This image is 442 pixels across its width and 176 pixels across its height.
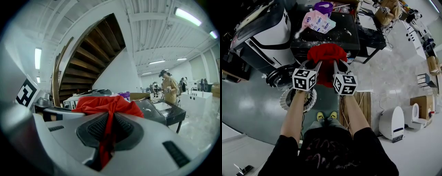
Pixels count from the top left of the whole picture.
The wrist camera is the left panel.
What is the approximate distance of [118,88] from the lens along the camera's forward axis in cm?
178.7

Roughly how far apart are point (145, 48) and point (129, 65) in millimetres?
1329

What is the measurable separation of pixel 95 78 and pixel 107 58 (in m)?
0.896

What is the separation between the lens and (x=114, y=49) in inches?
60.16

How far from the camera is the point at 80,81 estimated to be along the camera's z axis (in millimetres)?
1534

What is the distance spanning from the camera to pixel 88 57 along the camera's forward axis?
3.505ft

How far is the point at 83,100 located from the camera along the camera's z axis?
0.153 metres

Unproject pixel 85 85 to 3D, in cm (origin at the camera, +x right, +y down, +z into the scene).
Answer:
(-103.4, -8.6, 198.3)

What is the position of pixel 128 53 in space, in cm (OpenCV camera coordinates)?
(64.5, -125.3, 164.9)

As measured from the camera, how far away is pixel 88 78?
1.876m

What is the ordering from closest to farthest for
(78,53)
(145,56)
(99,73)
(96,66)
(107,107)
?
(107,107), (78,53), (96,66), (99,73), (145,56)

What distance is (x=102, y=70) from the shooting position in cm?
189.3

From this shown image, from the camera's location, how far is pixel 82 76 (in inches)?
61.84

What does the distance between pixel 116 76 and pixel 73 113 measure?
176.3 centimetres

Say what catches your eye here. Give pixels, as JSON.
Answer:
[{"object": "red garment", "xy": [106, 103]}]

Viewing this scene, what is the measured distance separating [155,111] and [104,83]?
1744 millimetres

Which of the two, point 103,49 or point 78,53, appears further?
point 103,49
